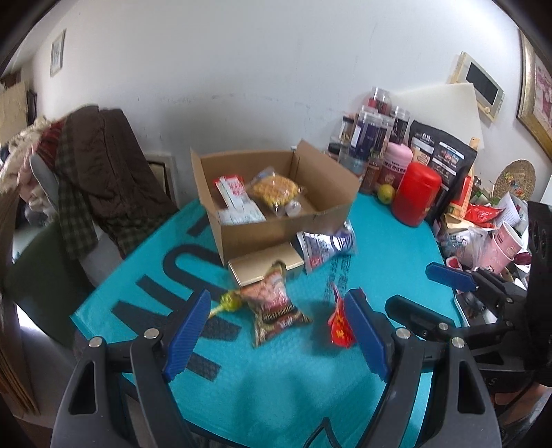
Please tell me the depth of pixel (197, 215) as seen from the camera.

Roughly 408 mm.

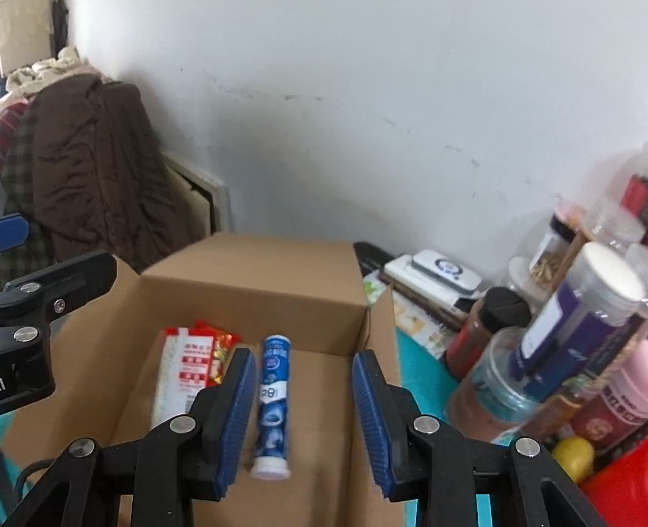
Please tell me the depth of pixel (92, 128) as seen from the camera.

Roughly 582 mm.

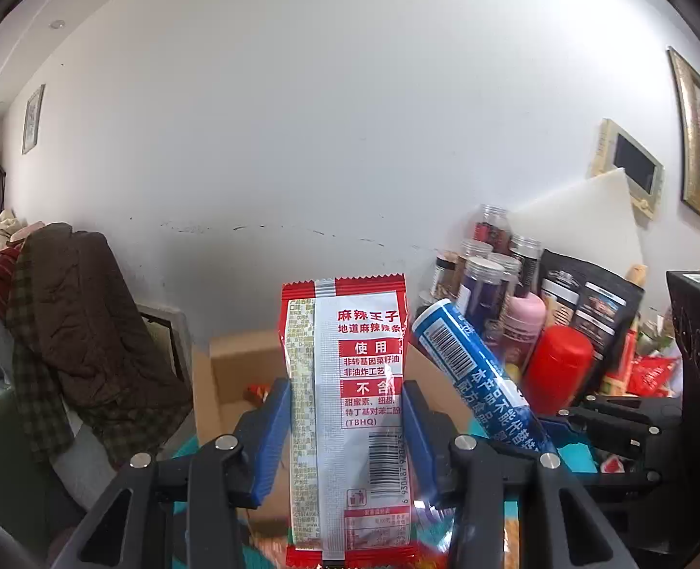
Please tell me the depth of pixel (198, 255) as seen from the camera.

Roughly 722 mm.

